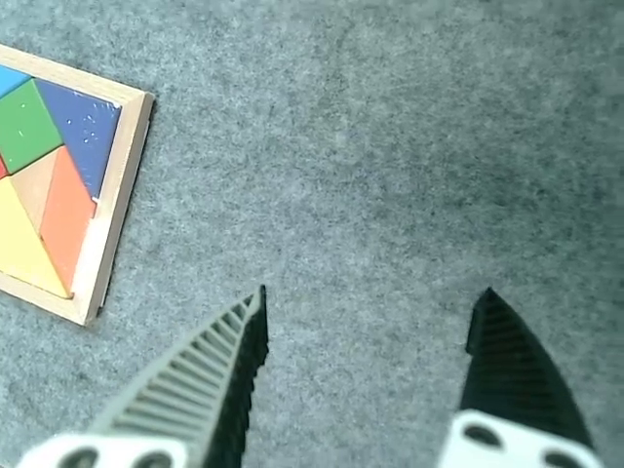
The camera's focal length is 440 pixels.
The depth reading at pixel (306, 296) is 193 mm.
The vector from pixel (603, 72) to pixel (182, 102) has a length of 165 mm.
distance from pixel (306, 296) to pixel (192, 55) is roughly 114 mm
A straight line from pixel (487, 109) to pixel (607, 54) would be 46 mm long.
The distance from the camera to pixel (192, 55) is 187 mm.
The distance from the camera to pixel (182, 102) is 191 mm.
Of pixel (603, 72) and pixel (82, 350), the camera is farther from pixel (82, 350).
